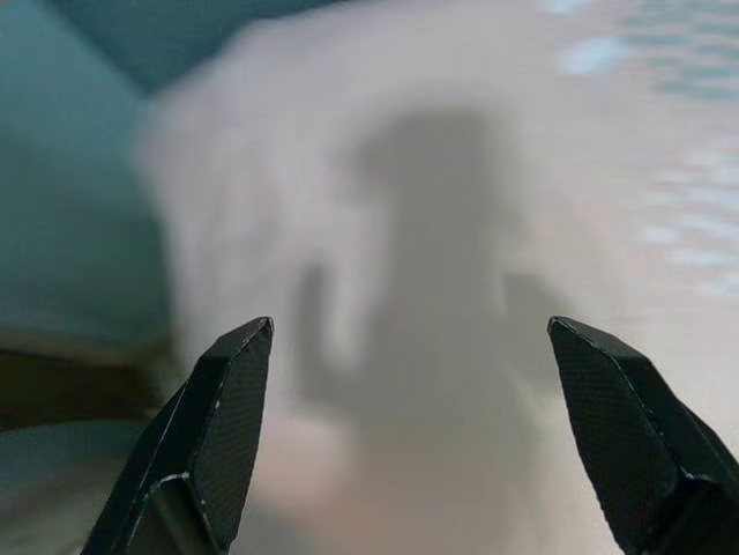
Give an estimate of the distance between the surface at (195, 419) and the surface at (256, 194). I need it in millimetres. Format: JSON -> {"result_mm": 193}
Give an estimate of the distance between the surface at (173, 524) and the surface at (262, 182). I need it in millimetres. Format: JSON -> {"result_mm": 204}
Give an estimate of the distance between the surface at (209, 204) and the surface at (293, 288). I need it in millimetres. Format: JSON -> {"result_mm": 93}
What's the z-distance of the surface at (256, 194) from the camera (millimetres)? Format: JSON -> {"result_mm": 254}
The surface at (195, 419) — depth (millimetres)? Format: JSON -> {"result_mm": 74}
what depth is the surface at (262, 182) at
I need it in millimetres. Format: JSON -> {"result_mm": 251}
